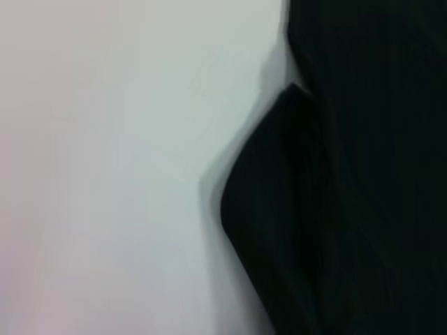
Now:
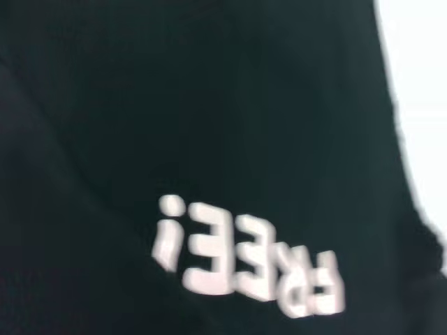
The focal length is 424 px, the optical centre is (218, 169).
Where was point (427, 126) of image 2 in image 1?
out of view
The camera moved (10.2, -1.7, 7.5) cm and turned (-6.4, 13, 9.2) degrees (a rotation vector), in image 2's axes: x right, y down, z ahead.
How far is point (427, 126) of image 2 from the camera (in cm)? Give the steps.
Match in image 1: out of view, so can't triangulate
Estimated depth ≈ 57.8 cm
